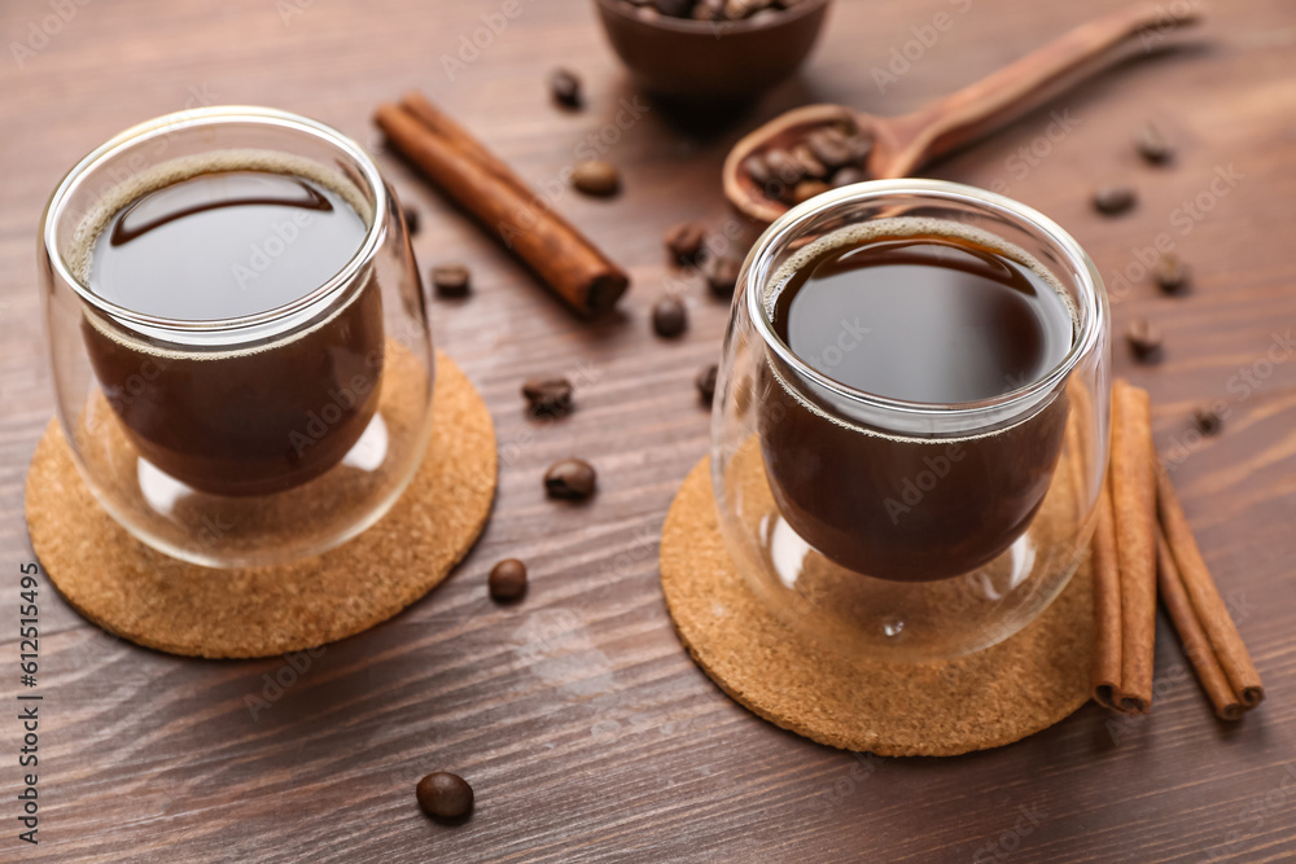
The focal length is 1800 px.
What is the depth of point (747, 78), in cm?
47.9
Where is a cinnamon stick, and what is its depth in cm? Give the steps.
Location: (1135, 540)
Edges: (1128, 382), (1138, 711)
Size in the image = sqrt((1138 - 1128)^2 + (711 - 382)^2) = 329 px
Actual size: about 7.1 cm
Distance = focal length * actual size / size in the image = 1800 * 7.1 / 329 = 38.8 cm
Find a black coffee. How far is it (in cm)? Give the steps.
Location: (913, 355)
Edges: (894, 578), (928, 220)
Size in the image = sqrt((928 - 894)^2 + (578 - 220)^2) = 360 px
Actual size: about 7.1 cm
Distance = focal length * actual size / size in the image = 1800 * 7.1 / 360 = 35.5 cm
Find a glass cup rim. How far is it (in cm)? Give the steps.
Location: (932, 193)
Edges: (743, 268), (1106, 312)
Size in the image = sqrt((1106 - 743)^2 + (312 - 268)^2) = 366 px
Actual size: about 7.1 cm
Distance = focal length * actual size / size in the image = 1800 * 7.1 / 366 = 34.9 cm
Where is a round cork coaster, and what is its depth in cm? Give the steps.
Location: (275, 591)
Edges: (57, 587), (489, 513)
Size in the image = sqrt((489 - 57)^2 + (587 - 513)^2) = 438 px
Actual size: about 9.4 cm
Distance = focal length * actual size / size in the image = 1800 * 9.4 / 438 = 38.6 cm
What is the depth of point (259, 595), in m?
0.38
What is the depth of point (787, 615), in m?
0.38
